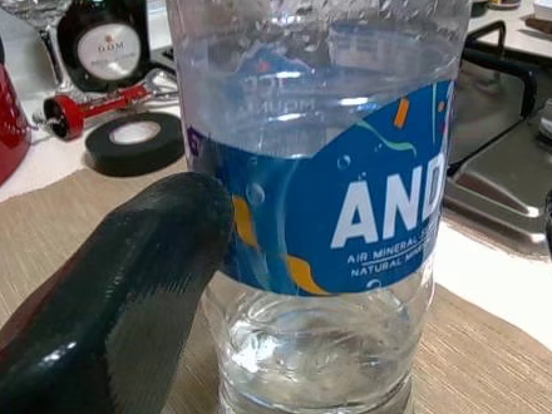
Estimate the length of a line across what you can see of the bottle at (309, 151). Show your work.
Actual size ≈ 5.8 cm
Edges: (187, 151), (447, 151)
Size in pixels = 447 - 187 = 260 px
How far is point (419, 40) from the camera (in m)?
0.100
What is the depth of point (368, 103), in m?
0.097
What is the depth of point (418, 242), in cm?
12.0
